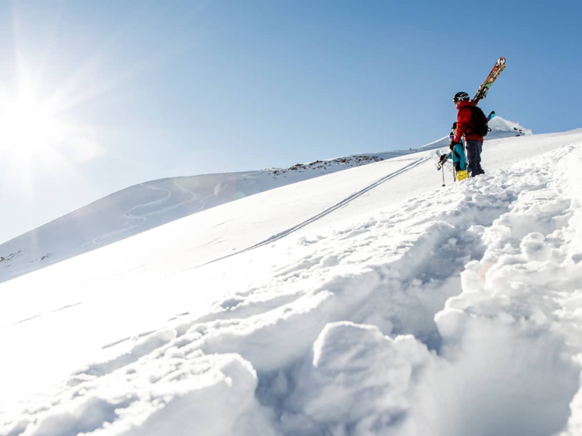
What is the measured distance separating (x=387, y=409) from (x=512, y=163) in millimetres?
8696

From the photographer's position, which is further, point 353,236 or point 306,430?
point 353,236

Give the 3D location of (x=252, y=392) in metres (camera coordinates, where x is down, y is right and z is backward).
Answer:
(0.74, -0.16, -1.48)

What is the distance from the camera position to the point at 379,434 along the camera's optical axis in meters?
1.29

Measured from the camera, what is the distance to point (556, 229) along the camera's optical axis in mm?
2312

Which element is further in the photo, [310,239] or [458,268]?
[310,239]

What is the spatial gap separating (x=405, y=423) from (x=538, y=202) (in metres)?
2.41

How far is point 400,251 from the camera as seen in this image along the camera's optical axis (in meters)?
2.55

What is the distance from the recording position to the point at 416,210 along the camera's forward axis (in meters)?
4.02

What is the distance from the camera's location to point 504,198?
3442 mm

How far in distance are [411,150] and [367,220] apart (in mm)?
35936

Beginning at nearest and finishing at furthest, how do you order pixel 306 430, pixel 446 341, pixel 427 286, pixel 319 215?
1. pixel 306 430
2. pixel 446 341
3. pixel 427 286
4. pixel 319 215

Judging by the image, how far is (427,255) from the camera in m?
2.55

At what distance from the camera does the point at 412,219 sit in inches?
141

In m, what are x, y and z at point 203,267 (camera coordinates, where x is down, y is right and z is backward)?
(0.65, -1.13, -4.59)

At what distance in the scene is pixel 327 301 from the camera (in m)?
2.01

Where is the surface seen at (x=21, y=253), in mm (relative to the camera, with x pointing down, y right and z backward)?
(1956, -14742, -19679)

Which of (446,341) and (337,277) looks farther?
(337,277)

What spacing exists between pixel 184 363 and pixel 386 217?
302 centimetres

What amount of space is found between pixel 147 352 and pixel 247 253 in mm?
2981

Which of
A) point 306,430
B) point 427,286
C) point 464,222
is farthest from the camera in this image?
point 464,222

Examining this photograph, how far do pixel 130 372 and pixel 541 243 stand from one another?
2485 mm

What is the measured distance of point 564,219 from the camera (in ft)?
7.88
